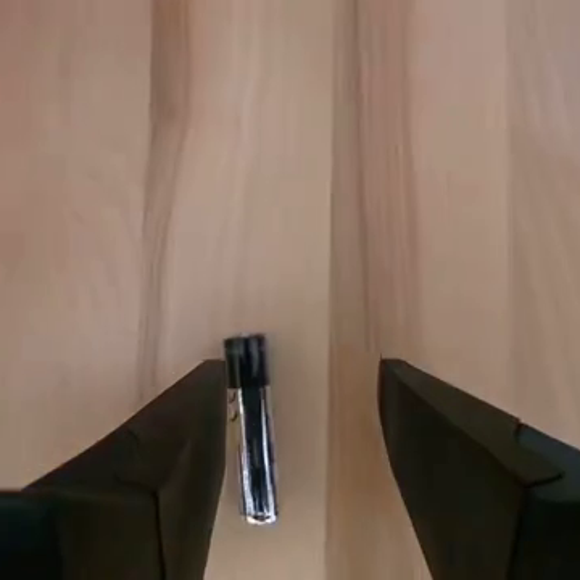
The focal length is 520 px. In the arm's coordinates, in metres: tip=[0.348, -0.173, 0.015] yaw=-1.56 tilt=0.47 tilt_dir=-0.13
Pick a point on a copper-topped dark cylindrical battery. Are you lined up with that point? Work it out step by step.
Copper-topped dark cylindrical battery: pixel (244, 347)
Going straight down, the gripper lands at: (291, 382)
Error right in the image ≈ -0.012 m
Error up in the image ≈ 0.009 m
Image right, in the arm's axes = (cos(yaw), sin(yaw)) = (cos(-1.56), sin(-1.56)) = (0.011, -1.000)
Image up, in the arm's axes = (-sin(yaw), cos(yaw)) = (1.000, 0.011)
Move = error right * image right + error up * image up = -0.012 * (0.011, -1.000) + 0.009 * (1.000, 0.011) = (0.009, 0.012) m
Target = tip + move = (0.348, -0.173) + (0.009, 0.012) = (0.357, -0.161) m
Length of the move = sqrt(0.009^2 + 0.012^2) = 0.015 m
Lined up (within 0.02 m)? 0.015 < 0.02, so yes
